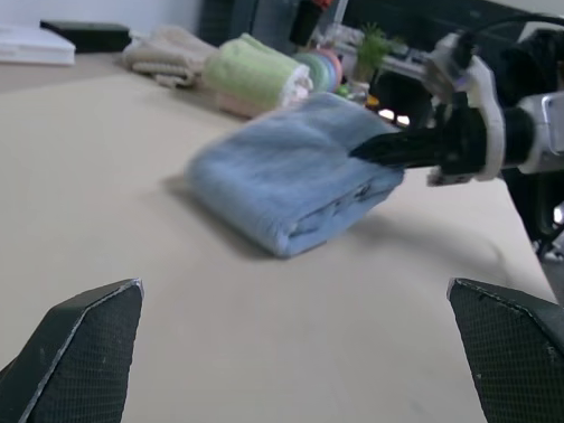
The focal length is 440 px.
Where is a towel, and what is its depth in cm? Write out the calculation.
Location: (283, 180)
Edges: (267, 115), (336, 234)
Apparent size = √((336 − 267)² + (234 − 115)²) = 138 px
True size ≈ 11.4 cm
Distance from the camera = focal length × true size ÷ apparent size = 440 × 11.4 ÷ 138 = 36.3 cm
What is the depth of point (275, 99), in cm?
57.4
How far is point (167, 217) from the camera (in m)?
0.329
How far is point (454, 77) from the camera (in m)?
0.335
